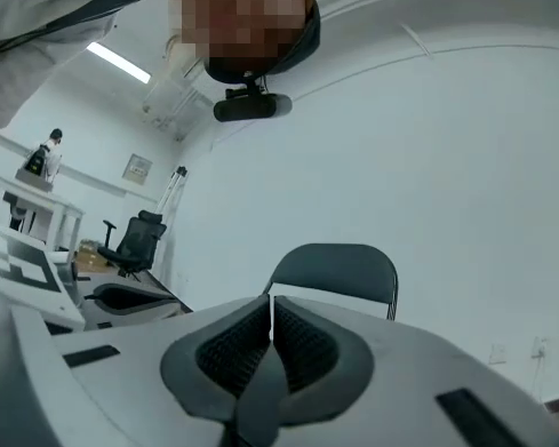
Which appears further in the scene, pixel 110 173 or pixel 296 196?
pixel 110 173

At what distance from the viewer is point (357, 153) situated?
90.7cm

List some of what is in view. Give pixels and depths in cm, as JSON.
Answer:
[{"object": "black office chair", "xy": [137, 239], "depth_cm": 169.0}]

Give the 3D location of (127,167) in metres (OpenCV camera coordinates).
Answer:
(-2.945, -1.035, 2.536)

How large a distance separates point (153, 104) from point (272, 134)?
290.0 centimetres

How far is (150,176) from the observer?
2.89 m

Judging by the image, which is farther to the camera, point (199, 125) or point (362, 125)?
point (199, 125)

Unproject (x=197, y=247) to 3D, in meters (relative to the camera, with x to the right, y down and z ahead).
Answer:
(-0.836, 0.256, 1.651)

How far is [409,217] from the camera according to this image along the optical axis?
68.5cm

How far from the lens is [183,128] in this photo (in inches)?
119.46

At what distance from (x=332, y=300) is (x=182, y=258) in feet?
5.53

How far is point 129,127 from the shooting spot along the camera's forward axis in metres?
2.48

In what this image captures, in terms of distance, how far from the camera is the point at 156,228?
6.259 feet

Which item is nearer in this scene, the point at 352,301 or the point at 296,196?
the point at 352,301

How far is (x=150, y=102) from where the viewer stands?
2.29m

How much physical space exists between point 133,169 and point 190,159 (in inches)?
53.89

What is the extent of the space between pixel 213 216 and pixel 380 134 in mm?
1517

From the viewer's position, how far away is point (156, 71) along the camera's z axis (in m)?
1.82
